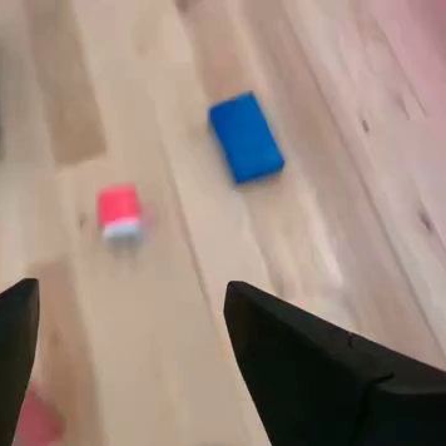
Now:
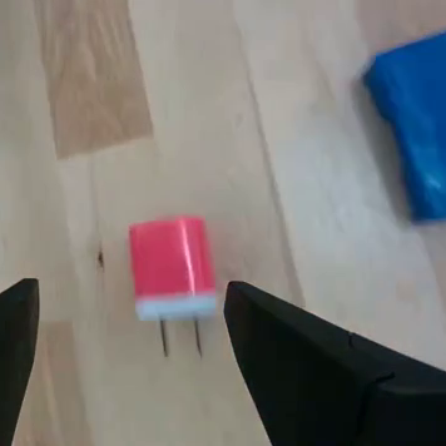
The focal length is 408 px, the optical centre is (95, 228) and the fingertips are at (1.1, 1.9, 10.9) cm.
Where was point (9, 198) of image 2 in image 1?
[28, 194]
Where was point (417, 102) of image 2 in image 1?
[229, 129]
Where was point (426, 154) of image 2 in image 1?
[235, 151]
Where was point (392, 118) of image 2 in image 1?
[220, 137]
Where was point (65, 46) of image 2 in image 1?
[57, 105]
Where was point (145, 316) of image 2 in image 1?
[106, 236]
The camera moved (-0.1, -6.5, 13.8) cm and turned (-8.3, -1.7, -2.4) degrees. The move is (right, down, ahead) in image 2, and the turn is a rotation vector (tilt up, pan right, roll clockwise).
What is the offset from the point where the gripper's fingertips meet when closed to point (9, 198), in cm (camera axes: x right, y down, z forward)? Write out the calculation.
Match in image 1: (28, 194)
Lens distortion: small
With the camera's turn undone = (28, 194) rotated by (8.3, 1.7, 2.4) degrees = (42, 131)
Disparity in y = 131 − 198 = -67 px
Pixels from centre = 131 − 228 = -97 px
Depth = (focal length × move down − pixels from centre × move ahead) ÷ disparity = (408 × (-6.5) − (-97) × 13.8) ÷ (-67) = (-2652 − (-1338.6)) ÷ (-67) = -1313.4 ÷ (-67) = 19.6 cm
Right of the camera = (x − centre x) × depth ÷ focal length = (9 − 95) × 19.6 ÷ 408 = -4.1 cm
Down from the camera = (y − centre y) × depth ÷ focal length = (198 − 228) × 19.6 ÷ 408 = -1.4 cm
From the fingertips = (right, down, depth) − fingertips = (-4.1, -1.4, 19.6) − (1.1, 1.9, 10.9) = (-5.2, -3.3, 8.7) cm
Between the fingers? no
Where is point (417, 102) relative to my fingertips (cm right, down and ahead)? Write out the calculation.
Match in image 1: (229, 129)
Lens distortion: small
With the camera's turn undone = (229, 129) rotated by (8.3, 1.7, 2.4) degrees = (255, 69)
Disparity in x = 255 − 417 = -162 px
Pixels from centre = 255 − 95 = 160 px
Depth = (focal length × move right − pixels from centre × move ahead) ÷ disparity = (408 × (-0.1) − 160 × 13.8) ÷ (-162) = (-40.8 − 2208) ÷ (-162) = -2248.8 ÷ (-162) = 13.9 cm
Right of the camera ≈ 11.1 cm
Down from the camera ≈ -4.4 cm
From the fingertips = (right, down, depth) − fingertips = (11.1, -4.4, 13.9) − (1.1, 1.9, 10.9) = (10.0, -6.3, 3.0) cm
Between the fingers? no
